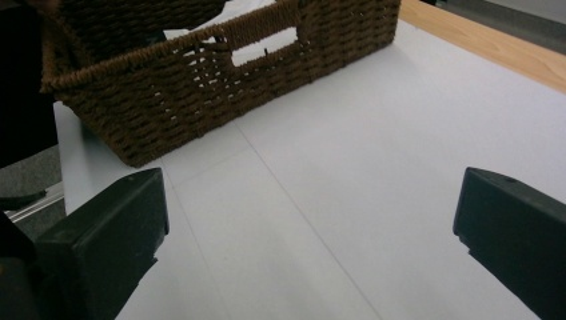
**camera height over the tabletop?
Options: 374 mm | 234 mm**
234 mm

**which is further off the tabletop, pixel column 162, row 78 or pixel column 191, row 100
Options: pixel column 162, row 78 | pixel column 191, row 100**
pixel column 162, row 78

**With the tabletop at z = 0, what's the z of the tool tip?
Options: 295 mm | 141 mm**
141 mm

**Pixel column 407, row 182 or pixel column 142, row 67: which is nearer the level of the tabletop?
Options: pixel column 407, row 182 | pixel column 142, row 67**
pixel column 407, row 182

